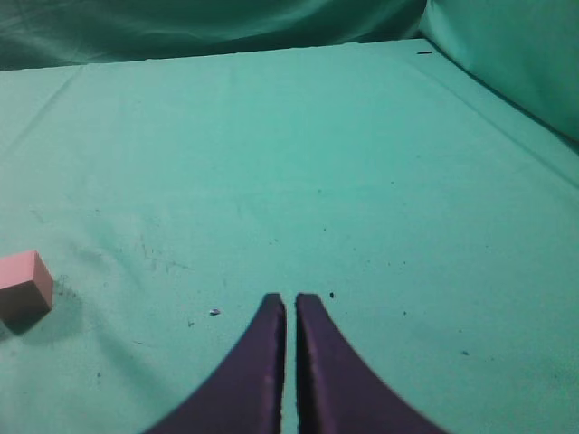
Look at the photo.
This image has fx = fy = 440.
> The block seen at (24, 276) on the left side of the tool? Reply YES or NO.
YES
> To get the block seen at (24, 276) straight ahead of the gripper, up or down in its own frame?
down
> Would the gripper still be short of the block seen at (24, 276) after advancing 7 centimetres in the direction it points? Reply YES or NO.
YES
